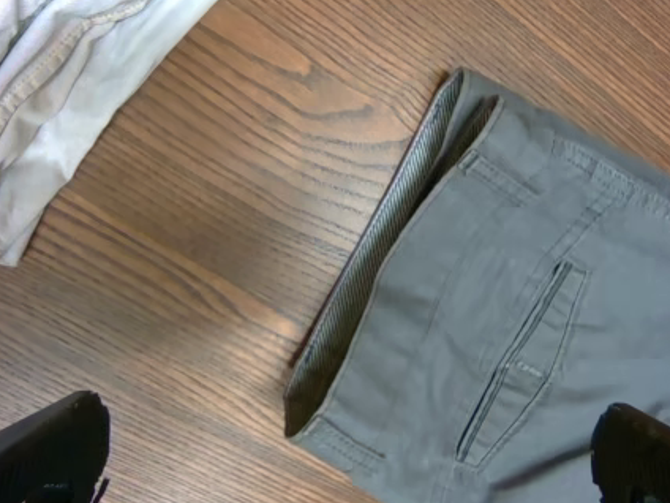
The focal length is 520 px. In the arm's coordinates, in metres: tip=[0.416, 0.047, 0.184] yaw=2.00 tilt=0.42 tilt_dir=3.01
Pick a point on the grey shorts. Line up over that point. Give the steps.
Grey shorts: at (553, 291)
Where the gripper would land: (271, 266)
Error right in the image ≈ 0.173 m
Error up in the image ≈ -0.020 m
Image right, in the arm's axes = (cos(yaw), sin(yaw)) = (cos(2.00), sin(2.00)) = (-0.416, 0.909)
Image up, in the arm's axes = (-sin(yaw), cos(yaw)) = (-0.909, -0.416)
Move = error right × image right + error up × image up = 0.173 × (-0.416, 0.909) + (-0.020) × (-0.909, -0.416) = (-0.054, 0.166) m
New position = tip + move = (0.416, 0.047) + (-0.054, 0.166) = (0.362, 0.213) m
Length of the move = √((-0.054)² + 0.166²) = 0.175 m
Lined up to begin with (within 0.02 m)? 0.175 ≥ 0.02, so no
